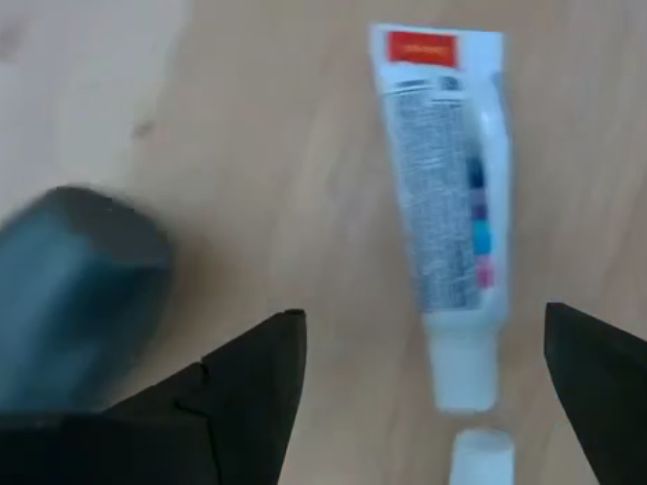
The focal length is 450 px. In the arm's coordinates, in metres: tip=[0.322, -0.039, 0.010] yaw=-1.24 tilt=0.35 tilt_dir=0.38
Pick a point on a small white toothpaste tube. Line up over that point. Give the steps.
Small white toothpaste tube: at (437, 64)
Spot straight below the gripper: (421, 316)
Offset right in the picture: about 0.005 m
Offset up in the picture: about 0.068 m
Picture right, in the arm's axes = (cos(yaw), sin(yaw)) = (cos(-1.24), sin(-1.24)) = (0.325, -0.946)
Picture up, in the arm's axes = (-sin(yaw), cos(yaw)) = (0.946, 0.325)
Move = offset right * picture right + offset up * picture up = 0.005 * (0.325, -0.946) + 0.068 * (0.946, 0.325) = (0.066, 0.017) m
Goal = tip + move = (0.322, -0.039) + (0.066, 0.017) = (0.388, -0.022) m
Length of the move = sqrt(0.066^2 + 0.017^2) = 0.068 m
Already lined up (within 0.02 m)? 0.068 >= 0.02, so no
